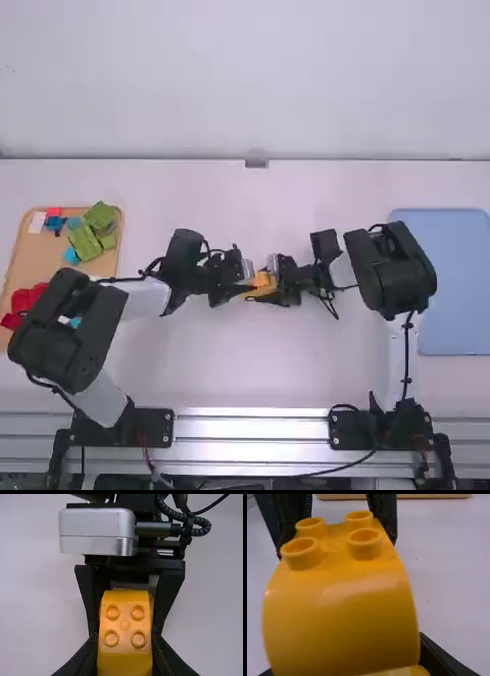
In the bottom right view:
Q1. In this camera frame, is the top block at pixel x=339, y=619 above or below where the gripper is pointing, i.e. should it move up or down?
A1. Up

